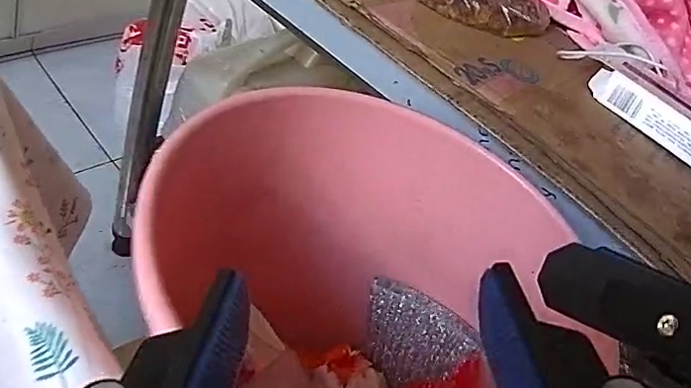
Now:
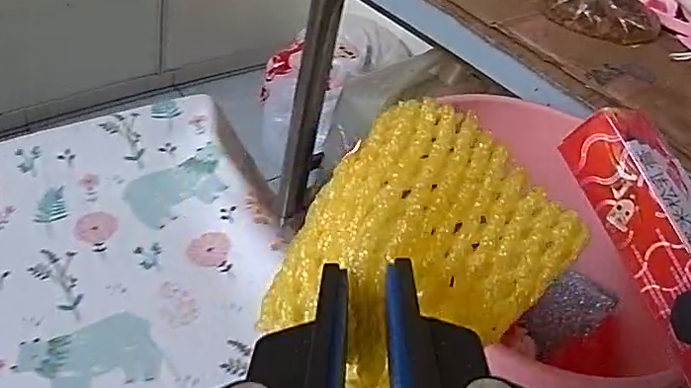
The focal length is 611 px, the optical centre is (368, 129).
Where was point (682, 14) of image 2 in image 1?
[575, 7]
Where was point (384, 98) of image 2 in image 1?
[227, 80]
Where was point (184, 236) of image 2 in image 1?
out of view
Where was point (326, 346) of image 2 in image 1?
on the gripper
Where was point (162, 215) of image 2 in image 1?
out of view
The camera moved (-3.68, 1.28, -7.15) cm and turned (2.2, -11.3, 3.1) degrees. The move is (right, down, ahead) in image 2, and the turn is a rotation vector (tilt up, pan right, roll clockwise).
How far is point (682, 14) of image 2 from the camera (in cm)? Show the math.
Match in image 1: (575, 7)
Lens distortion: too large to triangulate
Depth by eye ≈ 58.1 cm
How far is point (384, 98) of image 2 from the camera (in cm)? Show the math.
Match in image 1: (227, 80)
Lens distortion: small
Without the rotation = (227, 80) rotated by (-2.2, 11.3, -3.1) degrees = (348, 109)
Disparity in x = 348 - 384 = -36 px
Pixels from centre = 348 - 368 = -20 px
Depth = (focal length · move right - pixels from centre · move ahead) / disparity = (611 · (-3.68) - (-20) · (-7.15)) / (-36) = (-2248.48 - 143) / (-36) = -2391.48 / (-36) = 66.4 cm
